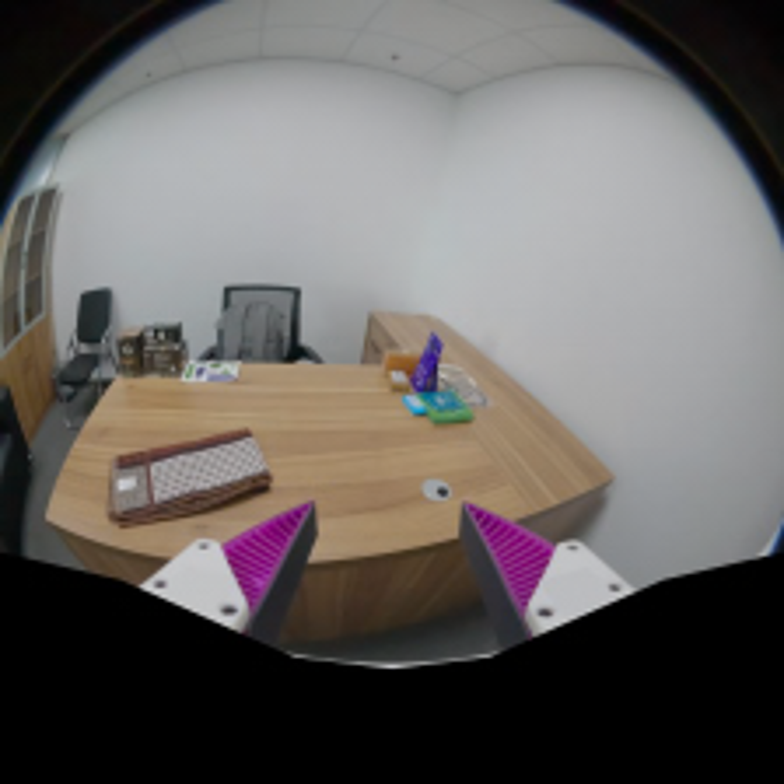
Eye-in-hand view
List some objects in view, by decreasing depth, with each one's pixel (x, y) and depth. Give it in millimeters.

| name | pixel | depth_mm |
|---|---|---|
| black chair | [239, 302] | 1343 |
| gray backpack | [253, 330] | 1279 |
| clear plastic bag | [449, 379] | 1160 |
| orange box | [393, 358] | 1068 |
| purple bag | [425, 376] | 981 |
| green packet | [446, 407] | 922 |
| colorful paper booklet | [197, 369] | 856 |
| brown box | [169, 358] | 753 |
| brown checkered mat | [187, 477] | 484 |

